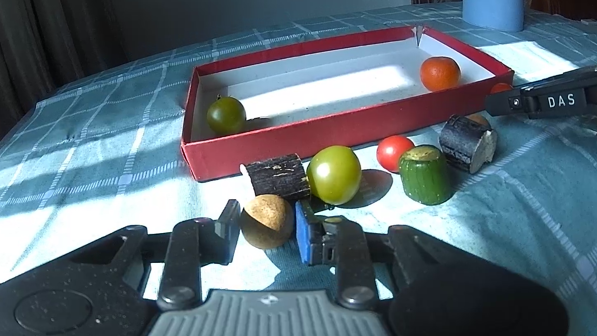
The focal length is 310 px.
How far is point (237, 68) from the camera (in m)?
0.378
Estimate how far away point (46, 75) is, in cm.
77.3
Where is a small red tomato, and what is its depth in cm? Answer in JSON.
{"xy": [394, 151], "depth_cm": 19.5}
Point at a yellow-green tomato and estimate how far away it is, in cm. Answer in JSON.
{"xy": [334, 174], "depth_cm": 17.3}
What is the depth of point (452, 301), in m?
0.050
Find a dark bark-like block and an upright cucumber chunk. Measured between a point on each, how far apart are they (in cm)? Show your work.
Dark bark-like block: at (277, 176), depth ≈ 17.1 cm
Upright cucumber chunk: at (424, 174), depth ≈ 16.0 cm
Difference across the image ≈ 8.5 cm
Depth difference = 17.1 − 16.0 = 1.1 cm
Distance = √(difference across the image² + depth difference²) = √(8.5² + 1.1²) = 8.6 cm
